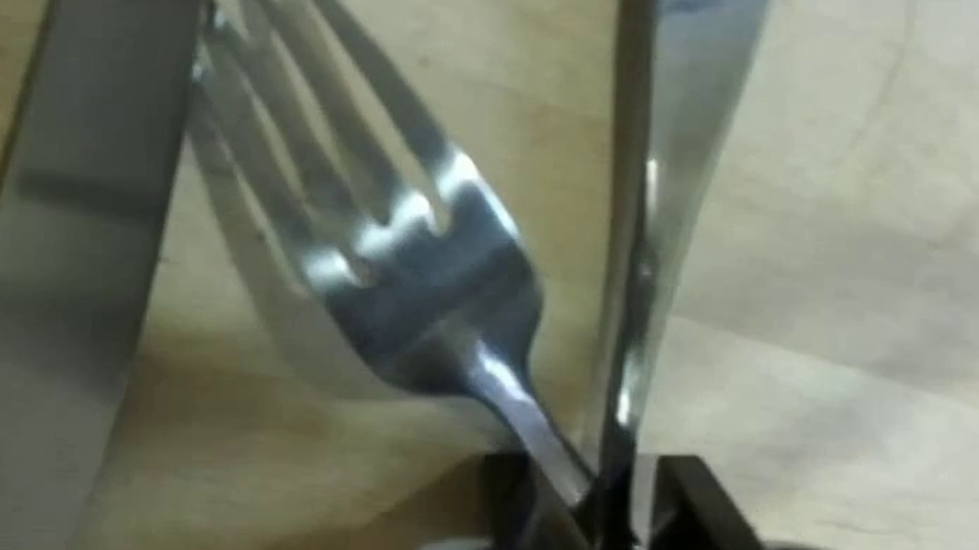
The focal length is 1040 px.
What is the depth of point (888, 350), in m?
0.17
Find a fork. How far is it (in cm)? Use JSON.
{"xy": [391, 281], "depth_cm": 14.5}
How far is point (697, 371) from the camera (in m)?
0.17
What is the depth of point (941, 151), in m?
0.16
